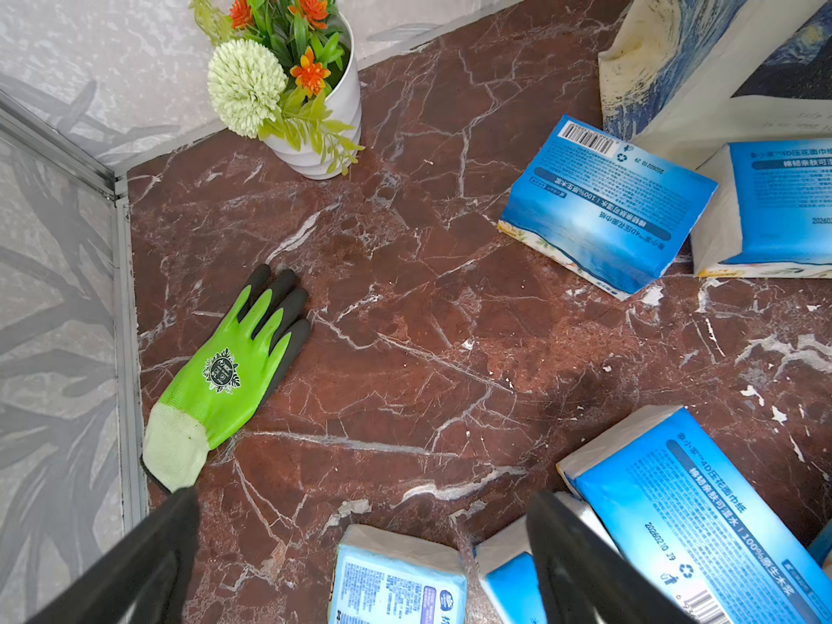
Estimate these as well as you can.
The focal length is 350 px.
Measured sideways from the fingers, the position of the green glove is 13.7cm left.
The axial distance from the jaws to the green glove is 24.3cm.
